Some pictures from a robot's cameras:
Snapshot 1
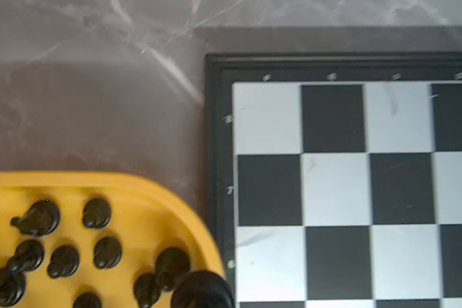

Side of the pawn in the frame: left.
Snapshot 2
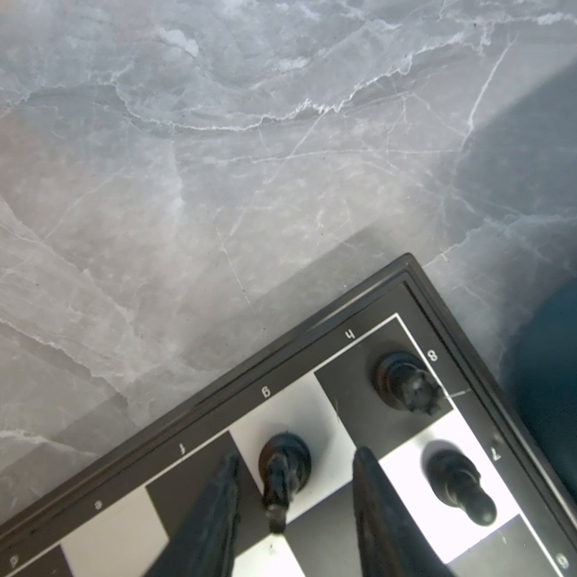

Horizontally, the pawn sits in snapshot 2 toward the right.
